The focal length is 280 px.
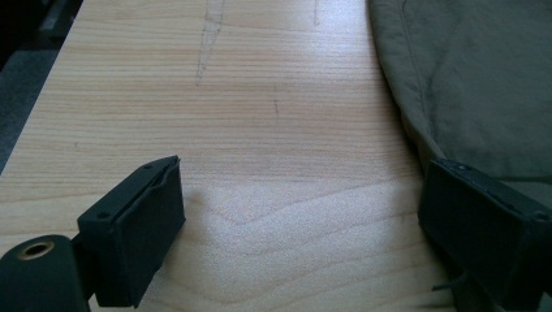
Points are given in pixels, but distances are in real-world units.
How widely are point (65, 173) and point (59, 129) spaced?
0.075ft

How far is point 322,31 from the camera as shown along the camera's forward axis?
147 mm

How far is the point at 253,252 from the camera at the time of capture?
9.5 cm

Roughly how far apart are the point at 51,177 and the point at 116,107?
0.037 metres

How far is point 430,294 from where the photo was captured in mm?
89

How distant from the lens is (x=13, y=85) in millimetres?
133

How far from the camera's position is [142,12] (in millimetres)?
154

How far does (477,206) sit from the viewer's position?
0.224 ft

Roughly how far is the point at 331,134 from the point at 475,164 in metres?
0.051

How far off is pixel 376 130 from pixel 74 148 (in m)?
0.124

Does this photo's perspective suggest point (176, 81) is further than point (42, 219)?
Yes

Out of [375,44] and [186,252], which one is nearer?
[186,252]

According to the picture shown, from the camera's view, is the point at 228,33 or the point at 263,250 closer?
the point at 263,250

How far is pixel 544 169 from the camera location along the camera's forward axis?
0.089 meters

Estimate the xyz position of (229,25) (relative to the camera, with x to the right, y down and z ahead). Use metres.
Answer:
(-0.025, -0.069, 0.149)

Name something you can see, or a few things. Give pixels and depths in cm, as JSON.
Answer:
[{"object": "shorts", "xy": [482, 83], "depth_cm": 12.2}]

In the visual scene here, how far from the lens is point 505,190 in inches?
2.65

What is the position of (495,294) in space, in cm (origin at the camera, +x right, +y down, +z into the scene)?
(5.0, 3.2, 6.4)
